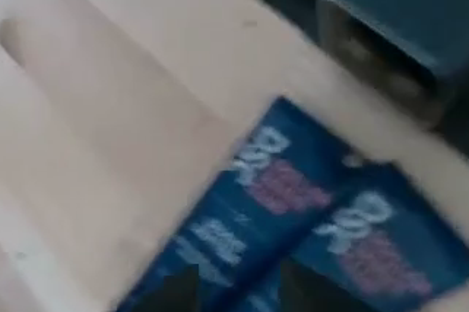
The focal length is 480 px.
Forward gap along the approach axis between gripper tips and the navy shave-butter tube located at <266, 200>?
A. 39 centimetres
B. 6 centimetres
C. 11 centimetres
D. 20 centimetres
B
